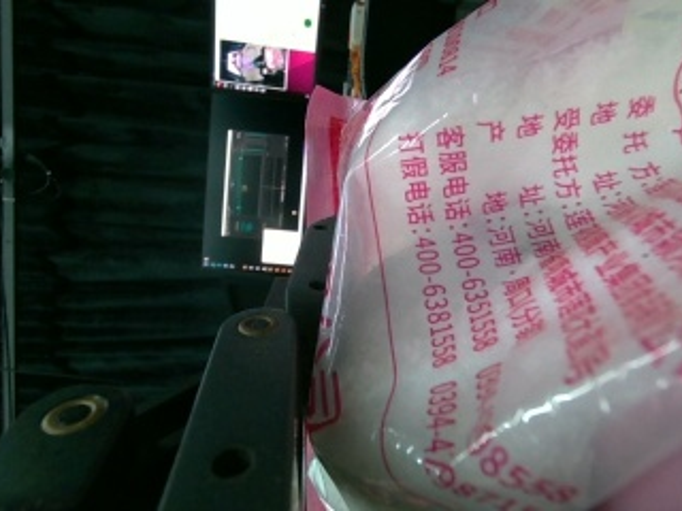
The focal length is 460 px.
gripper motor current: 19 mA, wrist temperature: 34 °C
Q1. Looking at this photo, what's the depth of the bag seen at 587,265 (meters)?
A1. 0.07

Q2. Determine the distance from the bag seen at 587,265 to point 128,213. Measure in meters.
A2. 2.18

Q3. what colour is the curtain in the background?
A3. it's a very dark, nearly black green.

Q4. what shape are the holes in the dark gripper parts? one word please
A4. round

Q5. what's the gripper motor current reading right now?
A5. it's 19 mA

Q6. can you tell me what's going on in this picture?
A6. a shiny plastic package with chinese writing is up close beside some dark gripper parts, with lit screens and a dark curtain behind.

